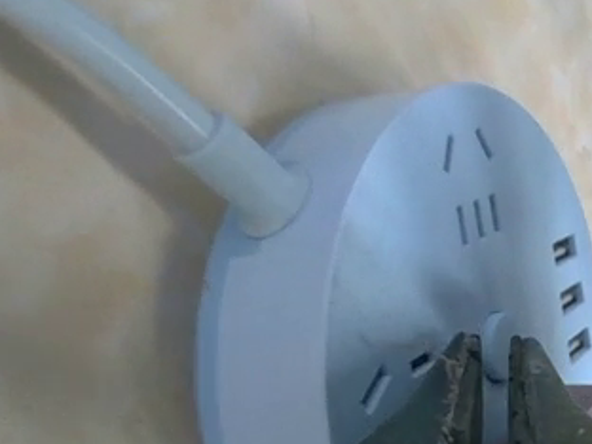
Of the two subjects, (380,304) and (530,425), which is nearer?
(530,425)

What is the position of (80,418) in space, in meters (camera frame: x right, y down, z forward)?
(-0.033, 0.032, 0.142)

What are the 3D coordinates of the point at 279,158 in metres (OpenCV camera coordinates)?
(-0.002, -0.011, 0.153)

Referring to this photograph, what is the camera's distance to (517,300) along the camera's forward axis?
16.6 centimetres

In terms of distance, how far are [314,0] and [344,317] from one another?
8.2cm

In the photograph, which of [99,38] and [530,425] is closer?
[530,425]

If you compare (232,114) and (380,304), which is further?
(232,114)

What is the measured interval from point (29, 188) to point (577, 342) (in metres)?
0.12

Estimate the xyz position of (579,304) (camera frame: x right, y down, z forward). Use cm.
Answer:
(6.5, 1.9, 18.1)

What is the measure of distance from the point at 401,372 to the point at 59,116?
7.0 centimetres

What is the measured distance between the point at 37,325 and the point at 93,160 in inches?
1.14

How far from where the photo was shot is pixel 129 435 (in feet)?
0.48

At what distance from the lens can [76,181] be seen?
14.7cm

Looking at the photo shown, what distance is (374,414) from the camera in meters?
0.14

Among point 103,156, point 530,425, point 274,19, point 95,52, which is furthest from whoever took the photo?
point 274,19

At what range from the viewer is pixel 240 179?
13.3 cm

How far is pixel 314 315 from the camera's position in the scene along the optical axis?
13.3cm

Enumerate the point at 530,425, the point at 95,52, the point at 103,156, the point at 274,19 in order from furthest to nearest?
the point at 274,19 > the point at 103,156 > the point at 95,52 > the point at 530,425

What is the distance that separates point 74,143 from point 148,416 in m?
0.05

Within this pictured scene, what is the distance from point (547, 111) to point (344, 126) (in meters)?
0.12

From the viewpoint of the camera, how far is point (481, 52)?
8.87 inches

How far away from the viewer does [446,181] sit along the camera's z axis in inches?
6.07

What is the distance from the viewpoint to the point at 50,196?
0.472ft
